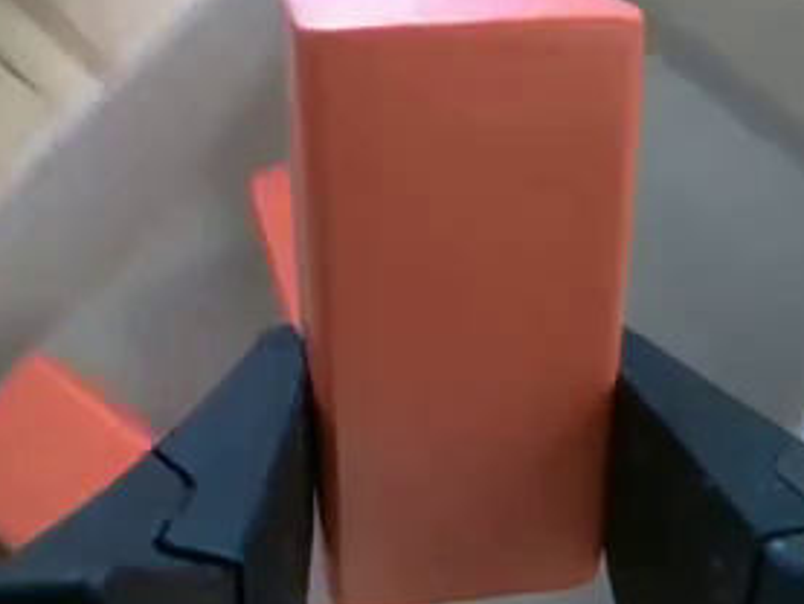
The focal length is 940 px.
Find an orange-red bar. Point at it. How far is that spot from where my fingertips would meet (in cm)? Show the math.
Where the fingertips would meet: pixel (446, 369), depth ≈ 10.9 cm
Orange-red bar: pixel (462, 71), depth ≈ 7.7 cm
Forward = object depth - fingertip depth = 7.7 - 10.9 = -3.2 cm
Right of the fingertips ≈ -0.2 cm
Down from the fingertips ≈ -3.0 cm
Distance = √(forward² + right² + down²) = √((-3.2)² + (-0.2)² + (-3.0)²) = 4.4 cm
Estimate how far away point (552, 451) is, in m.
0.089
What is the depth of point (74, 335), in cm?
21.1
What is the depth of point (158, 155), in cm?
19.6
